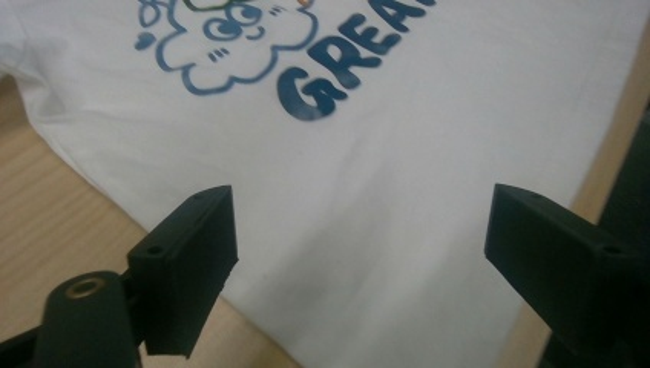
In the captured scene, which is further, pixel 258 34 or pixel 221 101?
pixel 258 34

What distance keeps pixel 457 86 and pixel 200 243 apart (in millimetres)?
181

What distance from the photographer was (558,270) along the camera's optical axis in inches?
2.88

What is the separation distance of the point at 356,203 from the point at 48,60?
0.187 meters

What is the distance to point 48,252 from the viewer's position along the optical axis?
5.50 inches

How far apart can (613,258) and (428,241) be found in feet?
0.315

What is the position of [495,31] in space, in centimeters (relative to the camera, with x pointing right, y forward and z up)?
(11.7, 22.6, 10.5)

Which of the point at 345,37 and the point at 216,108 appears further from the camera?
the point at 345,37

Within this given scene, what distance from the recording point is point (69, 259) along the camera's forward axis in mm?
139

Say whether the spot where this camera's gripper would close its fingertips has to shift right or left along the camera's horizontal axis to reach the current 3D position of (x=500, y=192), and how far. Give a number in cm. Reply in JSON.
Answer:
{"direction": "right", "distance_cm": 3.9}

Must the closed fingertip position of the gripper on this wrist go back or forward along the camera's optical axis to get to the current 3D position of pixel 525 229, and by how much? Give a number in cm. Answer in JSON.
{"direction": "back", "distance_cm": 3.0}

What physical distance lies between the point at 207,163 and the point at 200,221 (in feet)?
0.306

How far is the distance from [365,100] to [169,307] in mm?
153

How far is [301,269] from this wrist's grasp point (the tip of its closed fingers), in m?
0.049

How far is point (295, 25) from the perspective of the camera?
0.211m

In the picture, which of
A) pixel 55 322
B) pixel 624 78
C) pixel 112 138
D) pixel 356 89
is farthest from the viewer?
pixel 624 78

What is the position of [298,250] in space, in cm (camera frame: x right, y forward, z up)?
(-1.2, 15.0, -3.0)

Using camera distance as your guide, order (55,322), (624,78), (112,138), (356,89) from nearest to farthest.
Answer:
(55,322) → (112,138) → (356,89) → (624,78)

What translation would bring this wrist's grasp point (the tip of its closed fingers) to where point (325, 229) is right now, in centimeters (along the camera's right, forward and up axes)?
(-0.9, 4.2, -1.4)

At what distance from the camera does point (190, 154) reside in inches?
6.52

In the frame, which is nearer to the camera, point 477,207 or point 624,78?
point 477,207

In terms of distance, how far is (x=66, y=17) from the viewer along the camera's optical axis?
0.198 m

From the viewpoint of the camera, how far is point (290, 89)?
0.619 feet

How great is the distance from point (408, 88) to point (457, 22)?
7.4 centimetres

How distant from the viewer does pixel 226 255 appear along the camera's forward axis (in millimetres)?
91

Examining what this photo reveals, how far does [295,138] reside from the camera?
0.175 m

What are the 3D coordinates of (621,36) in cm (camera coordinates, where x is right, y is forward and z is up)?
(21.1, 23.6, 10.6)
